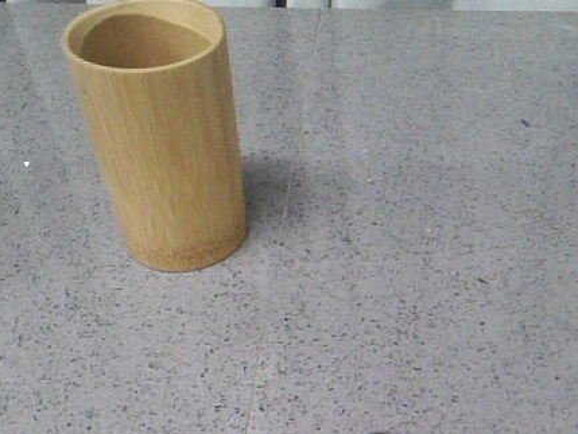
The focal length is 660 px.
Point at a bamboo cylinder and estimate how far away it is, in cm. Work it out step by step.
Pixel: (115, 53)
Endpoints: (93, 143), (237, 125)
Size in the image = √((237 - 93)² + (143 - 125)²) = 145 px
Actual size ≈ 7.4 cm
Distance = focal length × actual size / size in the image = 660 × 7.4 / 145 = 33.7 cm
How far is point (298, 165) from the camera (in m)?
0.469
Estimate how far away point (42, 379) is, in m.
0.346
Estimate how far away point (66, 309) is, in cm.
37.9
